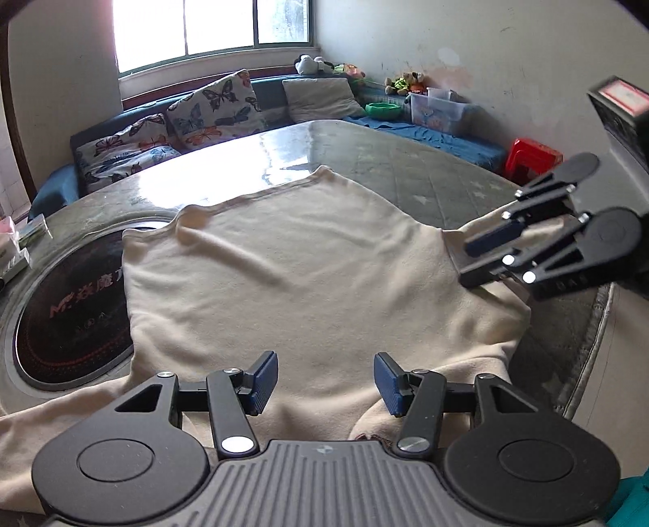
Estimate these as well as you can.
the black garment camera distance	black garment not found
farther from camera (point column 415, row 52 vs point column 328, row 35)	point column 328, row 35
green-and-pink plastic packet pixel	not in this picture
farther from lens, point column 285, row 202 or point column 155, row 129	point column 155, row 129
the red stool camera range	1.34 meters
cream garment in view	yes
